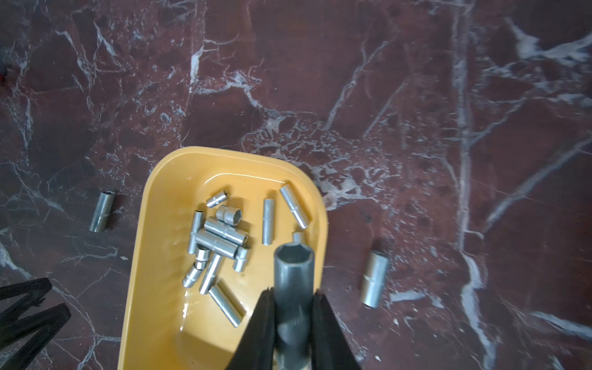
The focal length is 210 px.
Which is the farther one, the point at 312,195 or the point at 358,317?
the point at 358,317

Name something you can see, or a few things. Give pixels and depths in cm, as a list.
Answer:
- dark steel socket (294,272): 7.6 cm

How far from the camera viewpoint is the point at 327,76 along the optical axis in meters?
0.227

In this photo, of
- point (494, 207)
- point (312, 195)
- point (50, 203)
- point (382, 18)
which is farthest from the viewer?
point (50, 203)

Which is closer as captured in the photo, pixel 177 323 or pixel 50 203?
pixel 177 323

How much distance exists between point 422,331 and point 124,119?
16.26 inches

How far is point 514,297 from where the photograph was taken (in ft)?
0.638

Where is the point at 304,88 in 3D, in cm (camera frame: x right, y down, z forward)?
(1.4, -9.7, 23.1)

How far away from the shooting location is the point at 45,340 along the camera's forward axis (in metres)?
0.185

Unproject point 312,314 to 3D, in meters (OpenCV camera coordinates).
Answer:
(0.008, 0.049, 0.083)

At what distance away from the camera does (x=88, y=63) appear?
280 mm

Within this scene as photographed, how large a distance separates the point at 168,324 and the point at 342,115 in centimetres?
28.8

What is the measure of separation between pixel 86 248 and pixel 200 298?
0.569ft

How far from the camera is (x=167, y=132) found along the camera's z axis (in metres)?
0.258

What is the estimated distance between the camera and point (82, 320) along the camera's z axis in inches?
10.77

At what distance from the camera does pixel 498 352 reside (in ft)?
0.643

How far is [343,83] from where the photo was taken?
224mm

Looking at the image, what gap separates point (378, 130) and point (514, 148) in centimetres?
12.4
